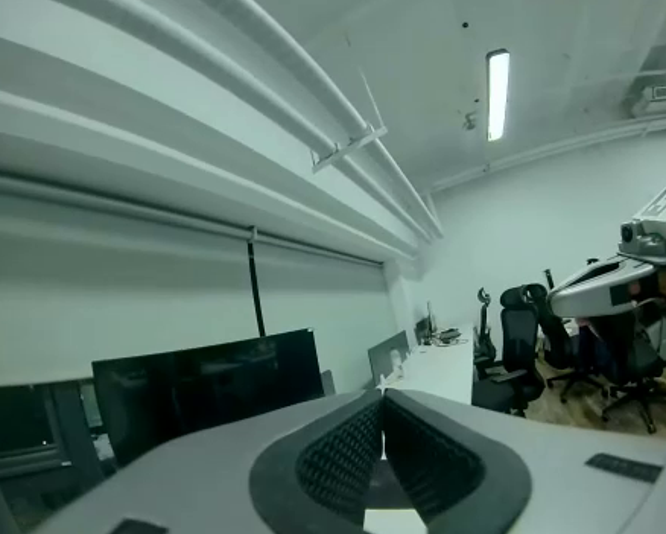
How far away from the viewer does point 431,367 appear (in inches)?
57.08

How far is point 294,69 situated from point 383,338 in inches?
84.89

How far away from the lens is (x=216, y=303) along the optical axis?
3.312 feet

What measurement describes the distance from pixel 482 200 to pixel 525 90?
1.583m

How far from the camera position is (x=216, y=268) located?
1.062m

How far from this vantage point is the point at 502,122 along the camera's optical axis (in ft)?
5.932

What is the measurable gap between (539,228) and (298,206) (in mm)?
3090

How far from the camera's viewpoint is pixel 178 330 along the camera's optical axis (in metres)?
0.833

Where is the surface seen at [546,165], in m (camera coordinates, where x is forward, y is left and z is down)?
(2.287, -2.982, -1.542)

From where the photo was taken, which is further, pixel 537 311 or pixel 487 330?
pixel 487 330

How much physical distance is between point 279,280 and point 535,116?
3.754 metres

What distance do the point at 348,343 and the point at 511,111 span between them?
3.355 m

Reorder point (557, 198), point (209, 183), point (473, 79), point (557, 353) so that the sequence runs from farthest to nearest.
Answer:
point (557, 198) > point (473, 79) > point (557, 353) > point (209, 183)

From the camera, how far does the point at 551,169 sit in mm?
2244

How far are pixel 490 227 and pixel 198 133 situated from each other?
10.950ft

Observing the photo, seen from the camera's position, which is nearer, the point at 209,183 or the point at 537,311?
the point at 209,183

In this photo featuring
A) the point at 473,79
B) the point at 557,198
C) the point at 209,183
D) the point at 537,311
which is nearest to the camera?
the point at 209,183

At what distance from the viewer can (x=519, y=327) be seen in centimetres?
133.8

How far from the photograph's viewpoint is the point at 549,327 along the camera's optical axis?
1.357 meters

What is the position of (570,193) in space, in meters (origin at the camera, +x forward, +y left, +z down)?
(2.063, -3.189, -1.073)

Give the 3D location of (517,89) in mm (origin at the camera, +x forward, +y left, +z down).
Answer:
(1744, -2015, -2134)

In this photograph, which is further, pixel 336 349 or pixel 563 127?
pixel 563 127

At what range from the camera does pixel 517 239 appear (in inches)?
97.88
